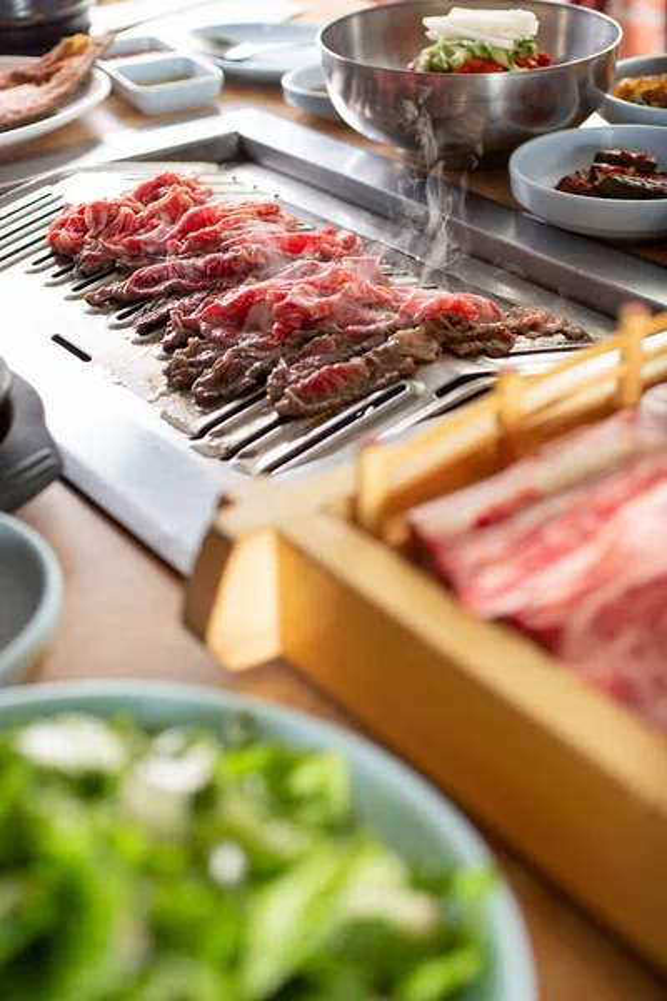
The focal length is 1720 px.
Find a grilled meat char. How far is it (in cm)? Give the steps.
Position in the image: (274, 299)
Opposite edges: (49, 239), (584, 334)
Apparent span = √((584 − 49)² + (334 − 239)²) = 543 px
True span ≈ 28.6 cm
Distance = focal length × true span ÷ apparent span = 1720 × 28.6 ÷ 543 = 90.6 cm
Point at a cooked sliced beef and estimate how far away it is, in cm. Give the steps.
Position in the image: (352, 376)
Opposite edges: (275, 406), (436, 342)
Apparent span = √((436 − 275)² + (406 − 342)²) = 173 px
True span ≈ 8.6 cm
Distance = focal length × true span ÷ apparent span = 1720 × 8.6 ÷ 173 = 85.5 cm
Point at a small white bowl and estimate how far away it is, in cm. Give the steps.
Position in the image: (167, 82)
Opposite edges: (112, 79), (222, 84)
Apparent span = √((222 − 112)² + (84 − 79)²) = 110 px
True span ≈ 7.6 cm
Distance = focal length × true span ÷ apparent span = 1720 × 7.6 ÷ 110 = 118.8 cm
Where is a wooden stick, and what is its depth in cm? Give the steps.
Position in the image: (372, 486)
Opposite edges: (369, 531), (374, 442)
Apparent span = √((374 − 369)² + (531 − 442)²) = 89 px
True span ≈ 3.2 cm
Distance = focal length × true span ÷ apparent span = 1720 × 3.2 ÷ 89 = 61.8 cm
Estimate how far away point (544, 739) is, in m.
0.575
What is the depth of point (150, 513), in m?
0.753
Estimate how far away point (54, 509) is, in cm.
75.9
